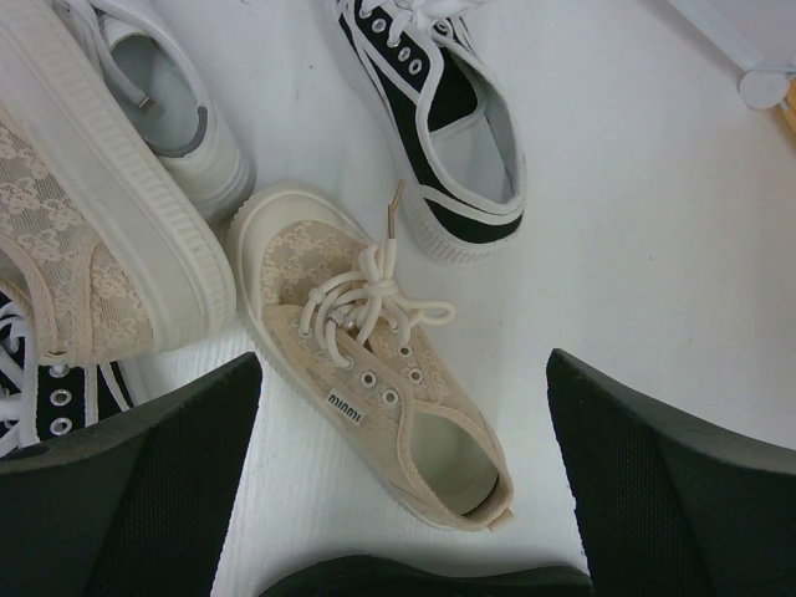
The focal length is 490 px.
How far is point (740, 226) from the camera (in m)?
0.415
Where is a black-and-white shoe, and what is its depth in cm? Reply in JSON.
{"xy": [404, 52], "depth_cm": 28.0}
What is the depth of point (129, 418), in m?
0.095
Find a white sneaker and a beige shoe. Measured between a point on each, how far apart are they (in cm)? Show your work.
White sneaker: at (197, 148), depth ≈ 25.1 cm
Beige shoe: at (330, 317), depth ≈ 27.9 cm
Gap in the image plane ≈ 11.0 cm
Depth gap = 27.9 - 25.1 = 2.8 cm
Straight-line distance = √(gap in the image plane² + depth gap²) = √(11.0² + 2.8²) = 11.4 cm
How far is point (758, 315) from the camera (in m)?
0.412
